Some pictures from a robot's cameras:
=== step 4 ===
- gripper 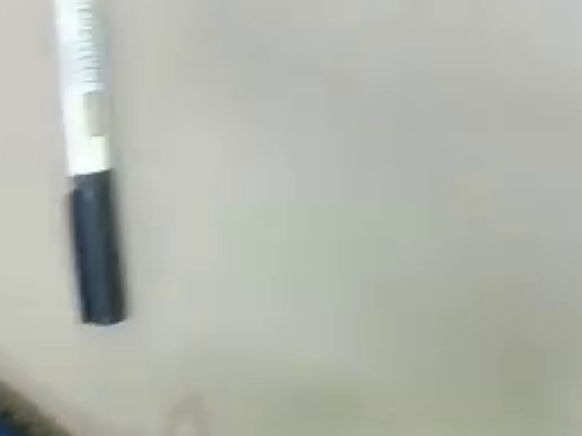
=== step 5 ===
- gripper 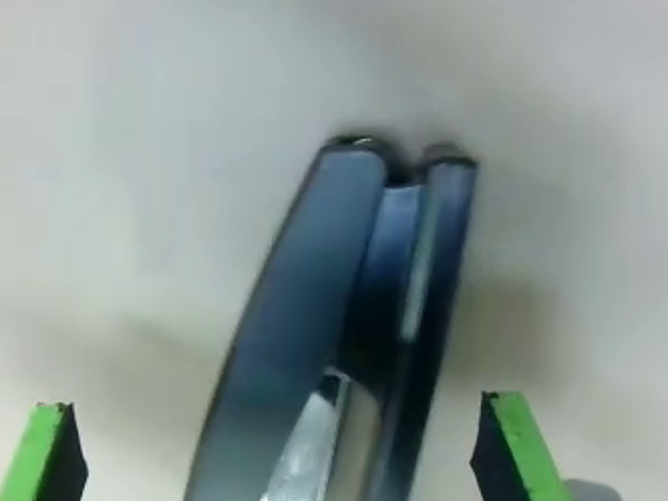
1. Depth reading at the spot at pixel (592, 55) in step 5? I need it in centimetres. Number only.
16.7
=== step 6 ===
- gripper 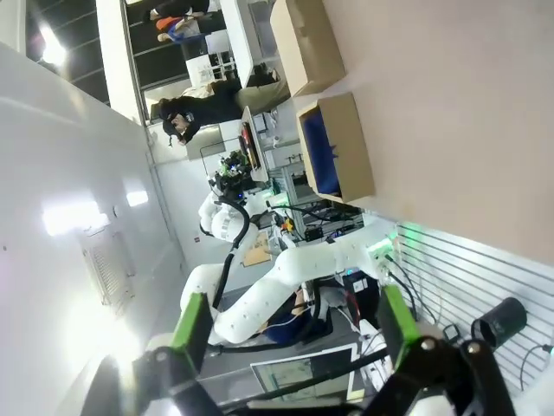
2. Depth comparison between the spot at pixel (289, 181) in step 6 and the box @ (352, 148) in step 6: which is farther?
spot at pixel (289, 181) in step 6
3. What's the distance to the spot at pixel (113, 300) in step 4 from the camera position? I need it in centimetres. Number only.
26.1
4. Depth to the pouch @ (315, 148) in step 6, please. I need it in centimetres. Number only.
78.7
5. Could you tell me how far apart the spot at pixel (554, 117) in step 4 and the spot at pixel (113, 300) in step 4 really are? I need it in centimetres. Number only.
15.4
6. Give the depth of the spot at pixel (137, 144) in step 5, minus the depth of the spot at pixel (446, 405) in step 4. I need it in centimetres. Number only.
-8.6
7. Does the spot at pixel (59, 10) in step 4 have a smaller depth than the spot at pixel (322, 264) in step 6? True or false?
true
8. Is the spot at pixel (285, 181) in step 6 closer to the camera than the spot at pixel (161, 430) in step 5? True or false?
false
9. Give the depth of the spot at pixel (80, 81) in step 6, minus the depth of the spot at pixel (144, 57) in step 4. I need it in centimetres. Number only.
438.3
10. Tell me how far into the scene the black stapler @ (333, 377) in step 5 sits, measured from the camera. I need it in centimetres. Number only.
15.9
